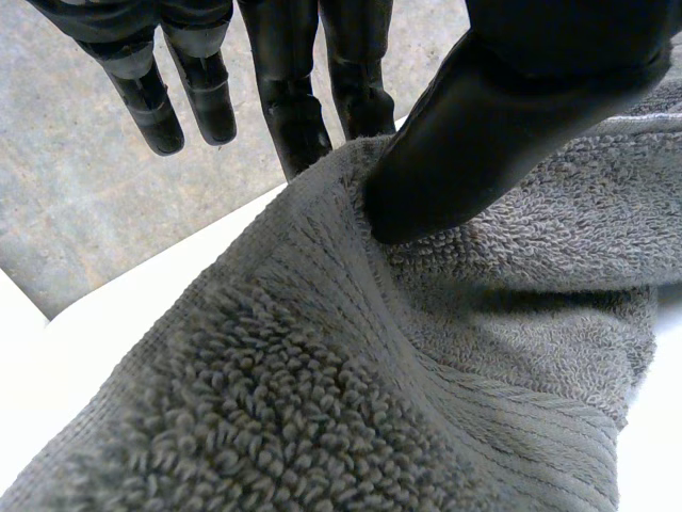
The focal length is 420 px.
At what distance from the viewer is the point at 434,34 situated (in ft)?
2.461

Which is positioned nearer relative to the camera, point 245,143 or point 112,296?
point 112,296

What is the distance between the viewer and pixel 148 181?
641mm

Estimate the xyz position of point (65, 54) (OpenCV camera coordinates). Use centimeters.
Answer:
(-37.4, -27.7, 56.1)

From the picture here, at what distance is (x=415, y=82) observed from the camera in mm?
761

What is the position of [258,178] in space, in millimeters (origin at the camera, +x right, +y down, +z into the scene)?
(-140, -136, 702)

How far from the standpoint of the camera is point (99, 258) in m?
0.643

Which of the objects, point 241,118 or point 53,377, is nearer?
point 53,377

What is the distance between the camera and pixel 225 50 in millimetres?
632

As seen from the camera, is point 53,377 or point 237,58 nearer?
point 53,377

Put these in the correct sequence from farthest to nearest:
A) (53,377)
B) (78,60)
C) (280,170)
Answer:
1. (280,170)
2. (78,60)
3. (53,377)

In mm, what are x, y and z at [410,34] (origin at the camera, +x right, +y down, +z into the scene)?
(121, -398, 735)

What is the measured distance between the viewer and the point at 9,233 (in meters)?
0.591

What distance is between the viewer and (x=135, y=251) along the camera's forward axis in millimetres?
660

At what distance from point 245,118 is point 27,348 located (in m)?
0.442

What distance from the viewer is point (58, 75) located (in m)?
0.564

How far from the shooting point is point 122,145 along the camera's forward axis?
2.015ft

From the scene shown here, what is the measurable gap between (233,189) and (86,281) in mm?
268

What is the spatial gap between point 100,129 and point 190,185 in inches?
5.63

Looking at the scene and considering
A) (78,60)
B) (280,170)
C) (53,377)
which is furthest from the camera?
(280,170)

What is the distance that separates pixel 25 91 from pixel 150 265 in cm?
28.1

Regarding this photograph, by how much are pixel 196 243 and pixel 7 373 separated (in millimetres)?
271

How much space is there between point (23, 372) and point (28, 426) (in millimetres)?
155
